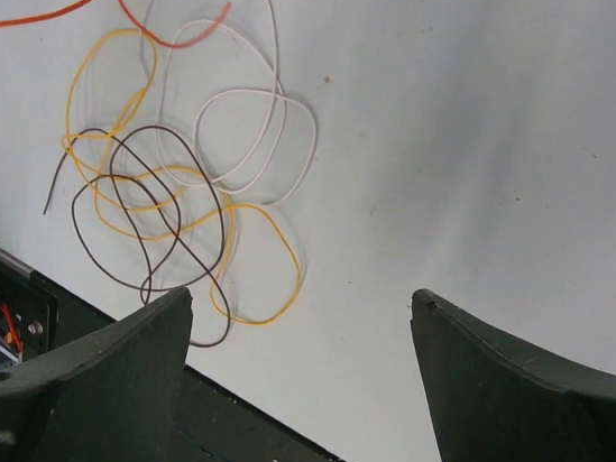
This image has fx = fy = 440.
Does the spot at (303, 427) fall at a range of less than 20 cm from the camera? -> Nope.
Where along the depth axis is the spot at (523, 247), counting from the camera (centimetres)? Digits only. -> 23.5
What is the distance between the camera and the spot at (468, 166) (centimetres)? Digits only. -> 23.9
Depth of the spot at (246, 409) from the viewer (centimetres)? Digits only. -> 34.5
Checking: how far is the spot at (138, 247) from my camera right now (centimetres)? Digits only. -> 36.0
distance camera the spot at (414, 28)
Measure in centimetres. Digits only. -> 23.6
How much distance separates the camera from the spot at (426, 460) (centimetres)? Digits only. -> 28.7
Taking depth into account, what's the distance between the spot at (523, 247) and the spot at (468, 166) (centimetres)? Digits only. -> 5.2
